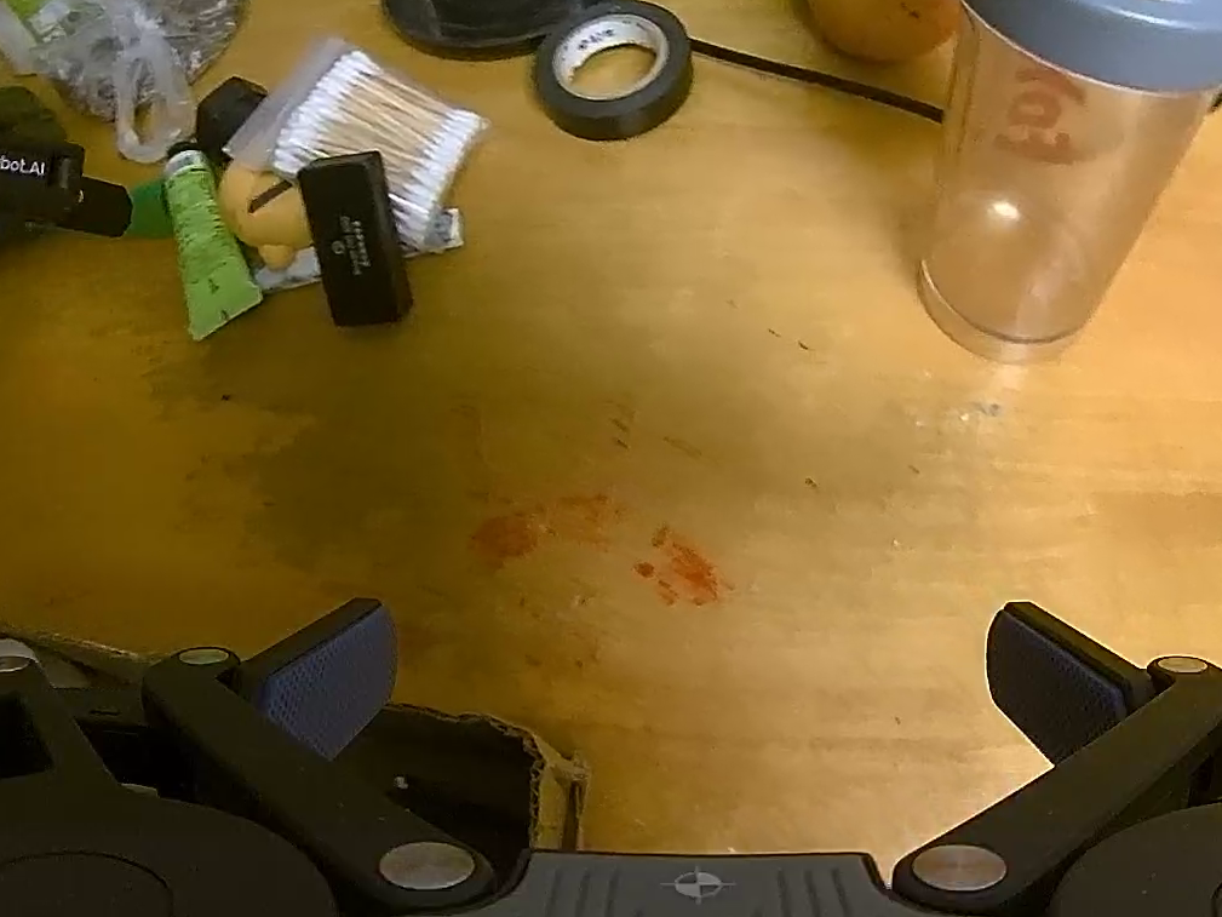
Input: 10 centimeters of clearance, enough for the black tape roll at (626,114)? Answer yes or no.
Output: Yes.
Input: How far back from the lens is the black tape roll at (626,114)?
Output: Somewhere near 38.6 centimeters.
